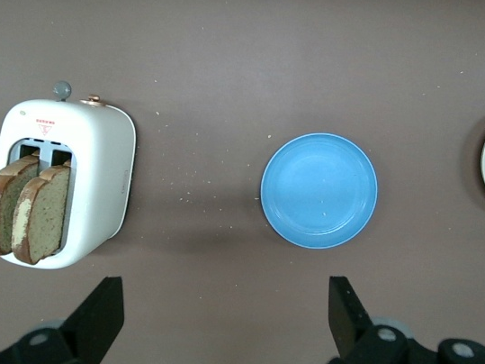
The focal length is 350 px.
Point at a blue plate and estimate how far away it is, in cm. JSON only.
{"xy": [319, 179], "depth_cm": 60.6}
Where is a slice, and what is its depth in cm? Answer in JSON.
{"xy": [4, 187], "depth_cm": 38.1}
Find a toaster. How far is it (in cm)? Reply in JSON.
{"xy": [91, 133], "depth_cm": 44.5}
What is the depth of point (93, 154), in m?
0.448
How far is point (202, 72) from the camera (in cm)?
59.4
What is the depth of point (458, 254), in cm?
62.4
